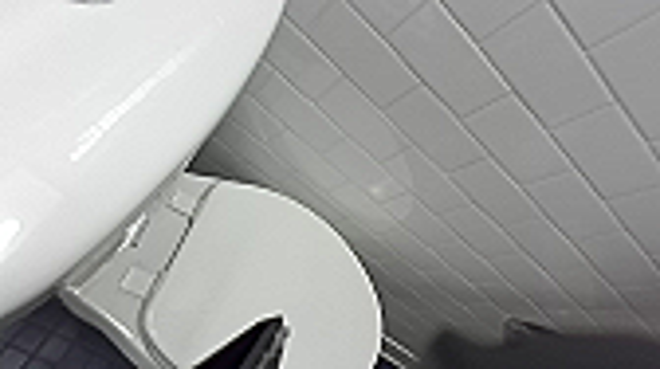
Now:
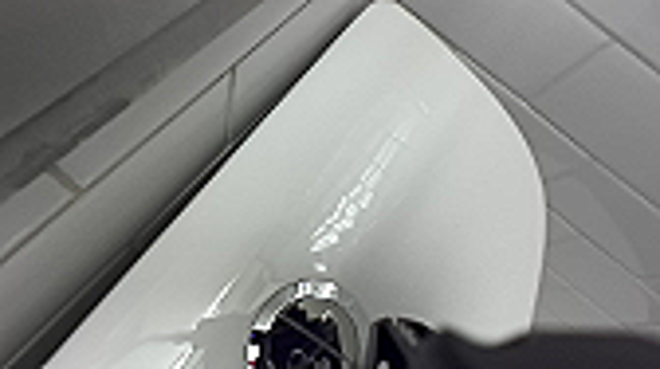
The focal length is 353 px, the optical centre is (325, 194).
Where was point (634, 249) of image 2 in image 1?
[375, 80]
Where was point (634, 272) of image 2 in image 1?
[378, 104]
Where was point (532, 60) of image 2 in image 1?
out of view
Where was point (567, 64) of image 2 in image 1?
out of view
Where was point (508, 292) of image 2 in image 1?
[253, 9]
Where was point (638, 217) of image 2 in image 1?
[372, 46]
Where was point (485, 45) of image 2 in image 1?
out of view
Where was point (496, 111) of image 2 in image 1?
out of view
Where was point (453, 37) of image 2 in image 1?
out of view
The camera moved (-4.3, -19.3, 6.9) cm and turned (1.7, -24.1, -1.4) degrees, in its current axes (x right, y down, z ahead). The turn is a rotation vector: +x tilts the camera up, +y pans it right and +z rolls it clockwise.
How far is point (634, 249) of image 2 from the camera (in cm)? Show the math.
Same point in image 1: (375, 80)
Lens distortion: small
Without the rotation = (375, 80) rotated by (-1.7, 24.1, 1.4) degrees = (549, 77)
Shift in y = 77 - 249 = -172 px
Pixels from centre = 77 - 194 = -117 px
Depth = (focal length * move down - pixels from centre * move ahead) / shift = (353 * (-19.3) - (-117) * 6.9) / (-172) = (-6812.9 - (-807.3)) / (-172) = -6005.6 / (-172) = 34.9 cm
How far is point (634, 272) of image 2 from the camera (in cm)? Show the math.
Same point in image 1: (378, 104)
Lens distortion: small
Without the rotation = (378, 104) rotated by (-1.7, 24.1, 1.4) degrees = (553, 104)
Shift in y = 104 - 272 = -168 px
Pixels from centre = 104 - 194 = -90 px
Depth = (focal length * move down - pixels from centre * move ahead) / shift = (353 * (-19.3) - (-90) * 6.9) / (-168) = (-6812.9 - (-621)) / (-168) = -6191.9 / (-168) = 36.9 cm
